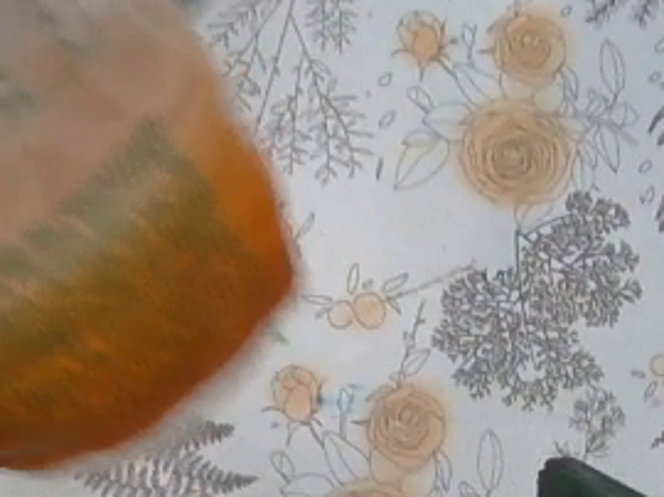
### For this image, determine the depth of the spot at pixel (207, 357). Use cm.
Approximately 12.1 cm

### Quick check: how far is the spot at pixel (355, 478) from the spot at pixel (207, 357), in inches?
Approximately 8.5 in

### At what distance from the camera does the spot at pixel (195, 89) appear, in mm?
Approximately 116 mm

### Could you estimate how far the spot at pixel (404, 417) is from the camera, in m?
Approximately 0.331 m

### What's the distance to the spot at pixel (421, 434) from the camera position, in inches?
Approximately 13.0 in

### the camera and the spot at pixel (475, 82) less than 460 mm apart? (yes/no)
Yes

